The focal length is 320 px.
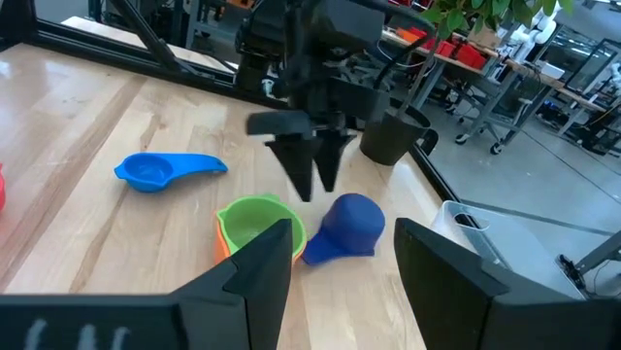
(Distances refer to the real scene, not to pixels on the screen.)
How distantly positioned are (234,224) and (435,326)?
0.782ft

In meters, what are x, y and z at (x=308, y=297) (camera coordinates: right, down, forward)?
(-0.004, 0.117, 0.305)

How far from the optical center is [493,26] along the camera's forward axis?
42.9 centimetres

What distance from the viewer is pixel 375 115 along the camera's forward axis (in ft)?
1.016

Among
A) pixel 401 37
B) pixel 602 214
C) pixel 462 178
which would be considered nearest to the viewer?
pixel 462 178

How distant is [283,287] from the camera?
8.9 cm

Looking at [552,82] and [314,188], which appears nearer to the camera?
[314,188]

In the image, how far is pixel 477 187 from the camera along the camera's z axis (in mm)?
2696

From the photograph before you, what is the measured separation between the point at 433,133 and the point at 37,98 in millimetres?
688

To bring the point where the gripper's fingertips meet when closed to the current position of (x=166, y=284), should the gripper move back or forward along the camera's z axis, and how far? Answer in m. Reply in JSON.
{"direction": "forward", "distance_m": 0.157}

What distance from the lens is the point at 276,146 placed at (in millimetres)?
322

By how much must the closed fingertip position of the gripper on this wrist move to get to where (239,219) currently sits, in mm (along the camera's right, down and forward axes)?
(-79, 21, 188)

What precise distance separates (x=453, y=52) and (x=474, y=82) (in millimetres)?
544

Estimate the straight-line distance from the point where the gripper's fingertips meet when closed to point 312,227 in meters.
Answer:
0.279

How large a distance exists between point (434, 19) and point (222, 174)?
36.1cm

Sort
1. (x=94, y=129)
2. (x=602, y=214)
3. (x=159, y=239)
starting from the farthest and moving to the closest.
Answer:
(x=602, y=214)
(x=94, y=129)
(x=159, y=239)

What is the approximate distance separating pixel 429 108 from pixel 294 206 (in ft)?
13.038

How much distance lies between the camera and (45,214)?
0.275 metres

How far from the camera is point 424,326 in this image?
0.084 metres

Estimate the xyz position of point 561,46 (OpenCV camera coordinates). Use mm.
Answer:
(3364, -1770, 4210)

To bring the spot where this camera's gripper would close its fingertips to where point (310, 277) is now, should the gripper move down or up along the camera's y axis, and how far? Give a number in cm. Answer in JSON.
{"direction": "down", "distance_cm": 8.5}

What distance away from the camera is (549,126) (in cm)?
502.0

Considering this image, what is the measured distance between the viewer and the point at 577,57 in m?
4.212

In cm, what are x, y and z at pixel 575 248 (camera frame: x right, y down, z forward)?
(209.6, 56.2, 247.7)

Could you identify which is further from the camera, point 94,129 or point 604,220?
point 604,220

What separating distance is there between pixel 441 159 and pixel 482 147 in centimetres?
107.4

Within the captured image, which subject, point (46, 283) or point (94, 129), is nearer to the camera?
point (46, 283)
